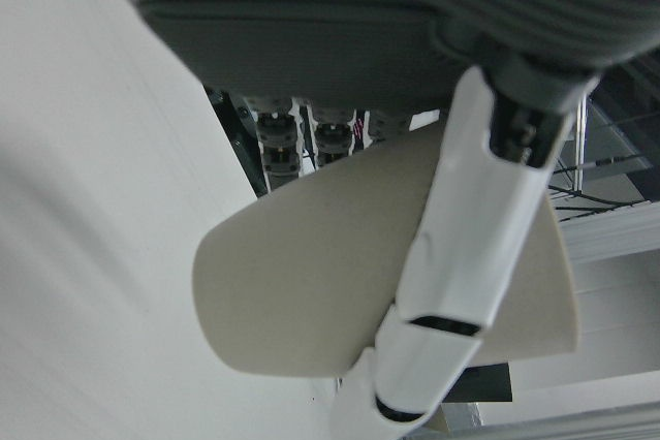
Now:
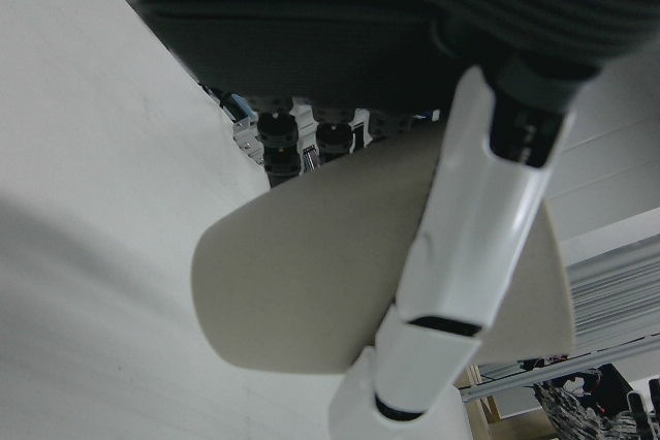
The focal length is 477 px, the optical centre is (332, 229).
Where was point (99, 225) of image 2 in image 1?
[217, 381]
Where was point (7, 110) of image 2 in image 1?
[184, 292]
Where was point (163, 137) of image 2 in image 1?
hidden
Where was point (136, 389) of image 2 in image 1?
out of view
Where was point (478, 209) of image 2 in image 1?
moved
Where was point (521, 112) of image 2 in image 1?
on the gripper
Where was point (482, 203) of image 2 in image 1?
moved
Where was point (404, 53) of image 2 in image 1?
on the gripper
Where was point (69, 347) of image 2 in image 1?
out of view
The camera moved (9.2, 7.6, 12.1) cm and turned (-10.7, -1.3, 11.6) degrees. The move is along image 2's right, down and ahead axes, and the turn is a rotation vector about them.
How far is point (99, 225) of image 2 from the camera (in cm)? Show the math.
In image 1: (217, 381)
Lens distortion: small
Without the rotation = (217, 381) rotated by (10.7, 1.3, -11.6) degrees = (256, 305)
Shift in x = 256 − 99 = 157 px
Pixels from centre = 256 − 332 = -76 px
Depth = (focal length × move right − pixels from centre × move ahead) ÷ shift = (477 × 9.2 − (-76) × 12.1) ÷ 157 = (4388.4 − (-919.6)) ÷ 157 = 5308 ÷ 157 = 33.8 cm
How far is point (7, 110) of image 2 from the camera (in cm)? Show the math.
In image 1: (184, 292)
Lens distortion: small
Without the rotation = (184, 292) rotated by (10.7, 1.3, -11.6) degrees = (204, 230)
Shift in x = 204 − 7 = 197 px
Pixels from centre = 204 − 332 = -128 px
Depth = (focal length × move right − pixels from centre × move ahead) ÷ shift = (477 × 9.2 − (-128) × 12.1) ÷ 197 = (4388.4 − (-1548.8)) ÷ 197 = 5937.2 ÷ 197 = 30.1 cm
